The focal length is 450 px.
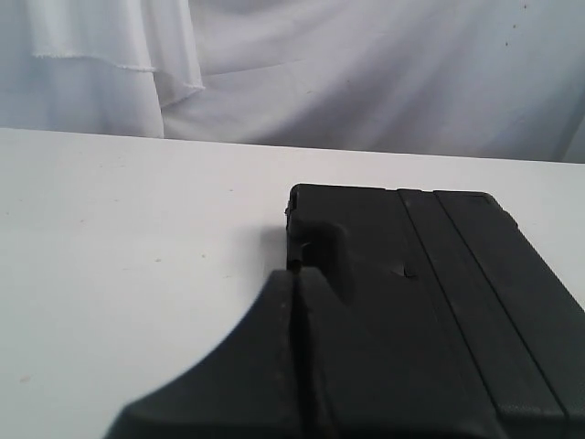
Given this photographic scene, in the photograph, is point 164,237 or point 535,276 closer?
point 535,276

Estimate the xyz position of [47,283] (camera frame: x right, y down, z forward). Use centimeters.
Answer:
(-21.7, 7.6, 40.5)

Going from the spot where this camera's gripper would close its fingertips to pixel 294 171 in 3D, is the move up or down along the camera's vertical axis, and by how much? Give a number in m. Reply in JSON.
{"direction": "up", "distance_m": 0.070}

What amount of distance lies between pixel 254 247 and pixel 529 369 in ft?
0.877

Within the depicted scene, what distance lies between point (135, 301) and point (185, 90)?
1.944ft

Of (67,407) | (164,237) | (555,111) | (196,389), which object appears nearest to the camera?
(196,389)

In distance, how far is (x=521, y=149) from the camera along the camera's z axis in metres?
0.898

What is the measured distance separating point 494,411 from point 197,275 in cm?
26.6

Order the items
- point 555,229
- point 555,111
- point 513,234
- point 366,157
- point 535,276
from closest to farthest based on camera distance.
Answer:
point 535,276 < point 513,234 < point 555,229 < point 366,157 < point 555,111

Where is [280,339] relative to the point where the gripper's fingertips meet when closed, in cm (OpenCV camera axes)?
(-0.4, -0.7, -3.9)

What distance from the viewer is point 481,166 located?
2.171ft

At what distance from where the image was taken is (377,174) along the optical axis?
62.5 cm

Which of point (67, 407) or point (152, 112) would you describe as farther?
point (152, 112)

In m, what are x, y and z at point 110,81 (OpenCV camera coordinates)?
(-0.334, -0.217, 0.838)

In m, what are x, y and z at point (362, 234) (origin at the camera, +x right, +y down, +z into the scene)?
(0.062, 0.031, 0.391)

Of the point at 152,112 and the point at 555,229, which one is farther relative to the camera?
the point at 152,112

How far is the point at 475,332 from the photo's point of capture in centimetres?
30.4

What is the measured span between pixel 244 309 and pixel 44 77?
687 millimetres

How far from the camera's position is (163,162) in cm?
62.7

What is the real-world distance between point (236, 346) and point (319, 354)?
0.014m

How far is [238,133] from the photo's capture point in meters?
0.931

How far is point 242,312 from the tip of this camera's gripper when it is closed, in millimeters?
276

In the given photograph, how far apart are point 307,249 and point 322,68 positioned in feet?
1.817

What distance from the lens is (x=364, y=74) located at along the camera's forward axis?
85.7cm

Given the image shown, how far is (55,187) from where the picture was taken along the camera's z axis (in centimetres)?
55.4

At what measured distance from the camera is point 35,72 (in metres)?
0.830

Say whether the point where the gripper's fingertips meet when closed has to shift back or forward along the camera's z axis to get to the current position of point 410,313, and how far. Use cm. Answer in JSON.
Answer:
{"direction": "forward", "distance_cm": 19.2}
